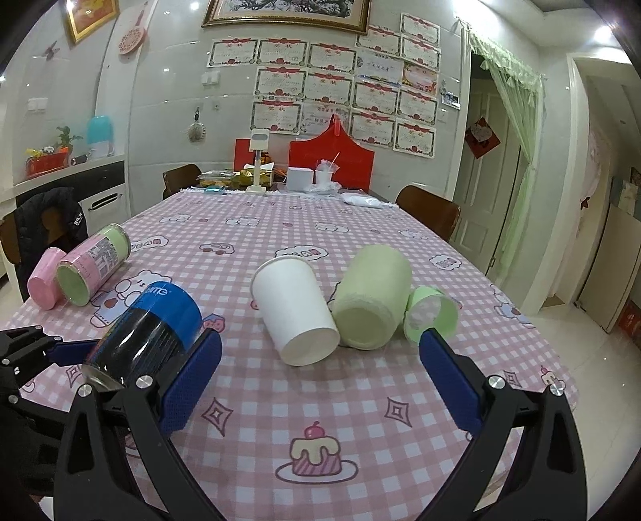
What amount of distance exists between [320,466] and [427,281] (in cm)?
33.4

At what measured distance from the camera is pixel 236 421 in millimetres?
149

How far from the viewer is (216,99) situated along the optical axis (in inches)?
41.93

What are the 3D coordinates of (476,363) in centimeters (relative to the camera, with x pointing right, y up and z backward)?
(17.7, -11.4, -22.0)

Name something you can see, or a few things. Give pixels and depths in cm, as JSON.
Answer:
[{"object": "pale green cup", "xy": [370, 297], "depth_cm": 20.9}, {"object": "white paper cup", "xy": [294, 311], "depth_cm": 19.8}]

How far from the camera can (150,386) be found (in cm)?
6.1

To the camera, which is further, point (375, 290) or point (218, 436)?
point (375, 290)

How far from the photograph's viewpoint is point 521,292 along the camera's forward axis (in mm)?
1634

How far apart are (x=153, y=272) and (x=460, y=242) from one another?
2.518 m

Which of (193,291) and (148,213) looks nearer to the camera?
(193,291)

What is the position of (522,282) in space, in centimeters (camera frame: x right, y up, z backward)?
(178.3, -18.1, -163.5)

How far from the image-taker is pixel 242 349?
8.56 inches

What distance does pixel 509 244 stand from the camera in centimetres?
168.1

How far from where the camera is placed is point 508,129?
1463 mm

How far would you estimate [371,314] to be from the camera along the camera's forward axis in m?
0.206

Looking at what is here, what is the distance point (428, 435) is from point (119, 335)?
0.786 feet

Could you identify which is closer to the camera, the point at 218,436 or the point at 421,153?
the point at 218,436

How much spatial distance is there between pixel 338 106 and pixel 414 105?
1.516 feet
